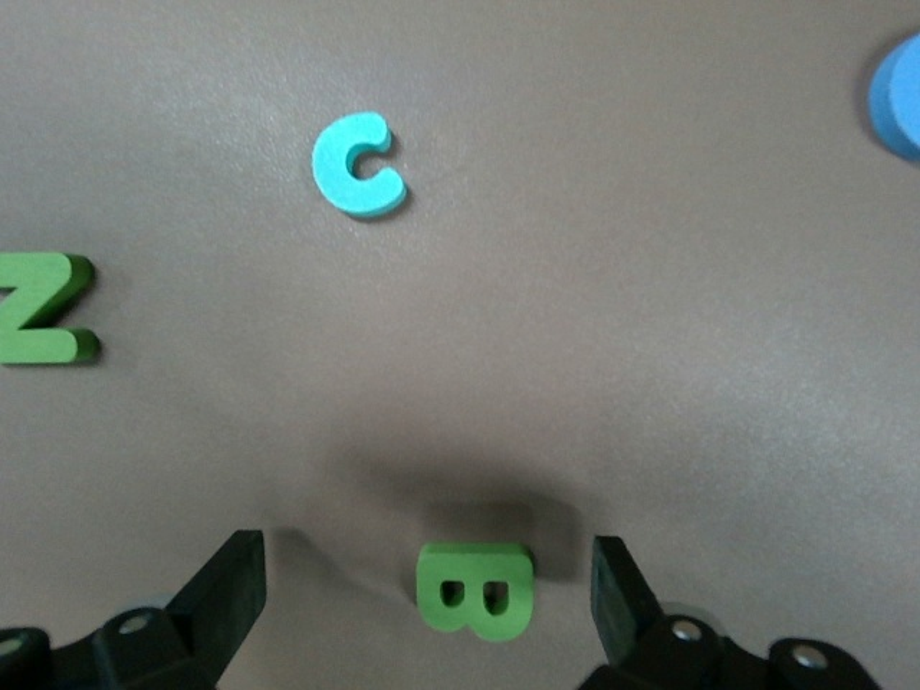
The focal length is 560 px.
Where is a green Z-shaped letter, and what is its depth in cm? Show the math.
Pixel: (43, 308)
Edge pixels: (47, 251), (50, 363)
Apparent span = √((50 − 47)² + (363 − 251)²) = 112 px
Actual span ≈ 3.0 cm
Distance = focal length × actual span / apparent span = 560 × 3.0 / 112 = 15.0 cm
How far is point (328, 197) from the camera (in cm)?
14.1
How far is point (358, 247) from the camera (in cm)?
15.0
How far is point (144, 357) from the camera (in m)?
0.154
